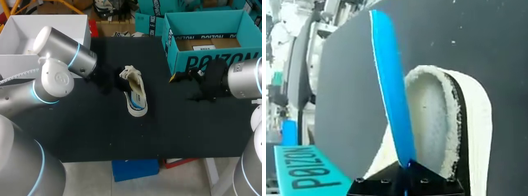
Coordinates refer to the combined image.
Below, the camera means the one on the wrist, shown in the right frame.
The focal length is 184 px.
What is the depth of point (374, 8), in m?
0.34
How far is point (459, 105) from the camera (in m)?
0.12
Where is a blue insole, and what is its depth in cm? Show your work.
Location: (388, 85)
Edge pixels: (380, 90), (405, 86)
Size in pixels = √((405 − 380)² + (90 − 86)²) = 25 px
Actual size ≈ 1.5 cm
Depth = focal length × actual size / size in pixels = 184 × 1.5 / 25 = 11.0 cm
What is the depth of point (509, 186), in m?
0.13
